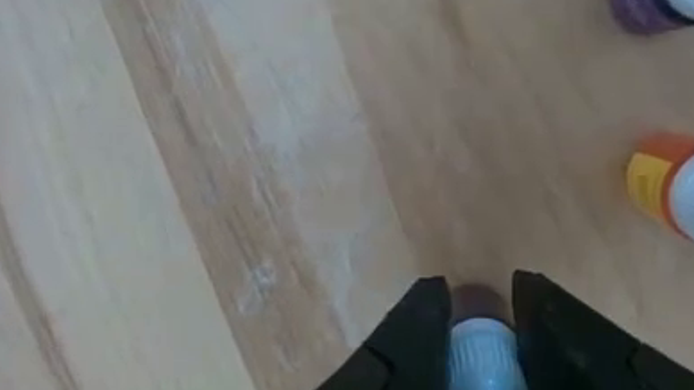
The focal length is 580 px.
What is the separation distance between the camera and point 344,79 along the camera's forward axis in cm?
12.1

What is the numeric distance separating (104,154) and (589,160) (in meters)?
0.104

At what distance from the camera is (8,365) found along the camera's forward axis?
0.489ft

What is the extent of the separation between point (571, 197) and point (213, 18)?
8.3cm

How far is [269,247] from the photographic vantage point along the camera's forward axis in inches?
5.16

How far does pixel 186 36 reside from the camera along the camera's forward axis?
0.125 meters

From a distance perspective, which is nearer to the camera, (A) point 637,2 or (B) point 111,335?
(A) point 637,2

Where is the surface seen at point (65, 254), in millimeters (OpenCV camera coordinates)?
(-63, 14, 140)

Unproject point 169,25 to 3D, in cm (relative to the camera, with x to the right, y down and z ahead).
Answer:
(-3.6, -3.5, 12.5)

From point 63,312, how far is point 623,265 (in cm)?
12.7

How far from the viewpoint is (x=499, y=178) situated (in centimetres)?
11.9

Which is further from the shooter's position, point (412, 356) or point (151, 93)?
point (151, 93)

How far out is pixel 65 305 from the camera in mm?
143

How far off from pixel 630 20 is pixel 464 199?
48 mm

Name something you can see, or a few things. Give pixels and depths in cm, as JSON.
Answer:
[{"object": "pale blue cap", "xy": [482, 381], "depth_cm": 8.6}]

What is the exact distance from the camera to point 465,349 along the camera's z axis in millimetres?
92

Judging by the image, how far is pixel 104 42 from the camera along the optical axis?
0.421ft
